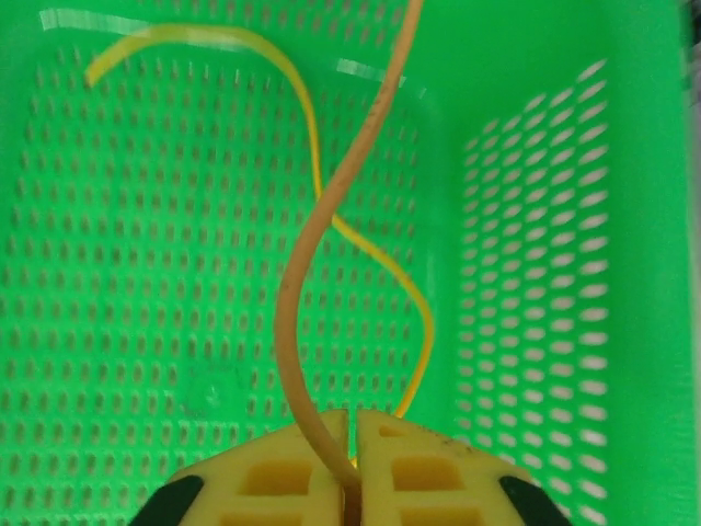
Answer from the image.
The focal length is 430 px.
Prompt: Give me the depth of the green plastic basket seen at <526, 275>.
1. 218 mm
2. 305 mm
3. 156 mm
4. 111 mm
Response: 3

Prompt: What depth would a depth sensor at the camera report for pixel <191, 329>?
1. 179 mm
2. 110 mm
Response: 1

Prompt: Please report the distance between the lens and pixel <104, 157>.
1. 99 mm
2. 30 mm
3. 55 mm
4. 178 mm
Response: 4

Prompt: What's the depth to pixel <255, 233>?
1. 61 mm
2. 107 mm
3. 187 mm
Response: 3

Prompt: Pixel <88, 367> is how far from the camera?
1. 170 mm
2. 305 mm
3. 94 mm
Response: 1

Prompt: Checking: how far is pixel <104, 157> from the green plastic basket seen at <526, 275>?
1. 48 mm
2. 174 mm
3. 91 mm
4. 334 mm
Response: 2

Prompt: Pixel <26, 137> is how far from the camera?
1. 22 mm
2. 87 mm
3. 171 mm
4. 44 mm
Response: 3

